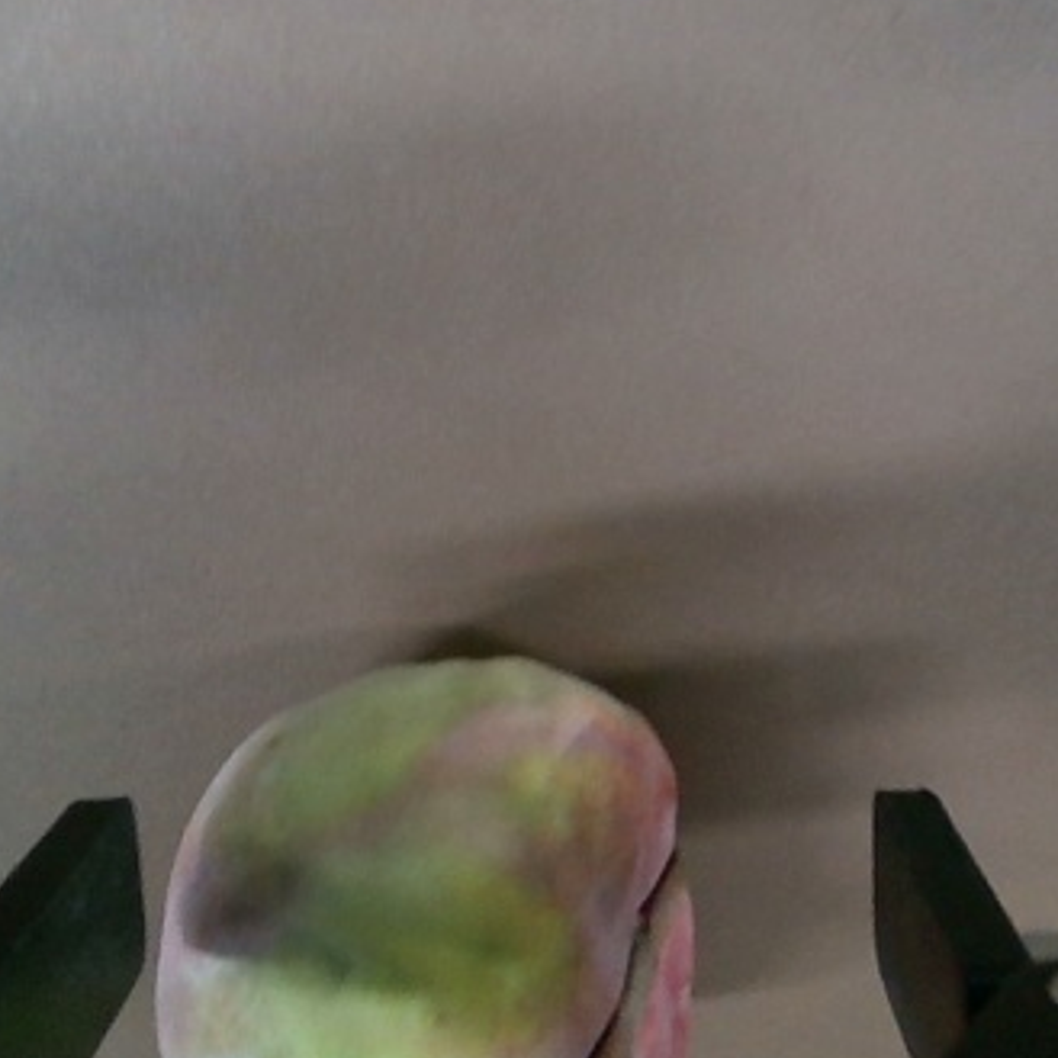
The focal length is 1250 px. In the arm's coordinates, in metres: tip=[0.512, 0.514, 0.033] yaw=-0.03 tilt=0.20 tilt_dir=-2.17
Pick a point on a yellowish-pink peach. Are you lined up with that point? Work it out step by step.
Yellowish-pink peach: pixel (422, 905)
Where the gripper would land: (507, 818)
Offset right in the picture ≈ -0.006 m
Offset up in the picture ≈ 0.003 m
Picture right, in the arm's axes = (cos(yaw), sin(yaw)) = (cos(-0.03), sin(-0.03)) = (1.000, -0.030)
Picture up, in the arm's axes = (-sin(yaw), cos(yaw)) = (0.030, 1.000)
Move = offset right × picture right + offset up × picture up = -0.006 × (1.000, -0.030) + 0.003 × (0.030, 1.000) = (-0.006, 0.003) m
Target = tip + move = (0.512, 0.514) + (-0.006, 0.003) = (0.506, 0.517) m
Distance to move = √((-0.006)² + 0.003²) = 0.007 m
Lined up (within 0.02 m)? 0.007 < 0.02, so yes
